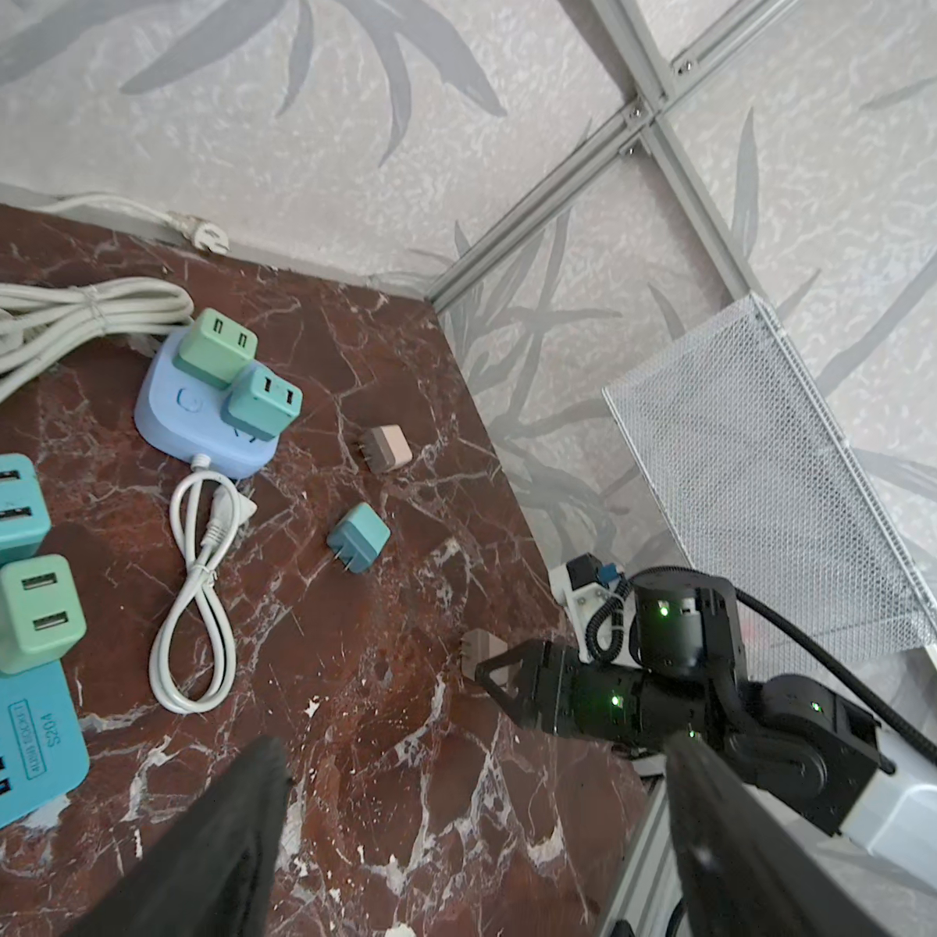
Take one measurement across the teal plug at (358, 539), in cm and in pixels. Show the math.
Actual size: about 4.9 cm
Edge pixels: (340, 558), (380, 518)
Size in the image = sqrt((380 - 340)^2 + (558 - 518)^2) = 57 px
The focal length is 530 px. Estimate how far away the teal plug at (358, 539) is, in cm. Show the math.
Depth = focal length * actual size / size in the image = 530 * 4.9 / 57 = 45.6 cm
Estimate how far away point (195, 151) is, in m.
0.451
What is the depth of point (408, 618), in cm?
50.4
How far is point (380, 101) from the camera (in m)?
0.493
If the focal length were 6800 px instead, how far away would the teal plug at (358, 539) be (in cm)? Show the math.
Depth = focal length * actual size / size in the image = 6800 * 4.9 / 57 = 584.6 cm
